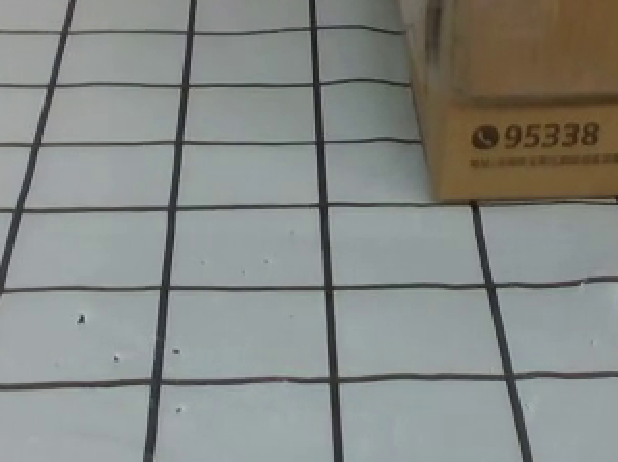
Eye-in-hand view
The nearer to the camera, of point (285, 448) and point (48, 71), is point (285, 448).
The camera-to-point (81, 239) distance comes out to 0.412 metres.
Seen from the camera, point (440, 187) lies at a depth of 0.421 metres.
